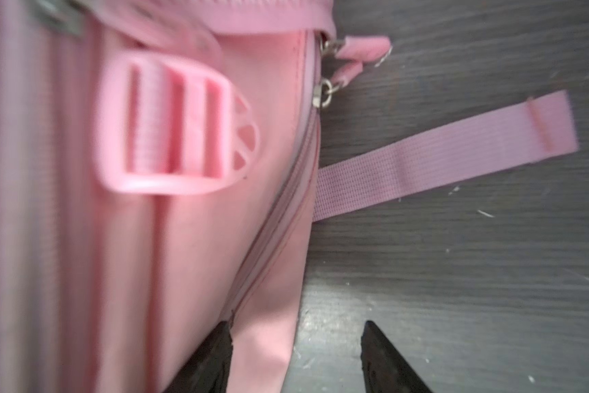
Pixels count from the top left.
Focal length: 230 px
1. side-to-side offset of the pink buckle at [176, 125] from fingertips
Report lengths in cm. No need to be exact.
left 3
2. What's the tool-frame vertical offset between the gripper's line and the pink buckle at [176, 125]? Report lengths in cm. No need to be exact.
up 8
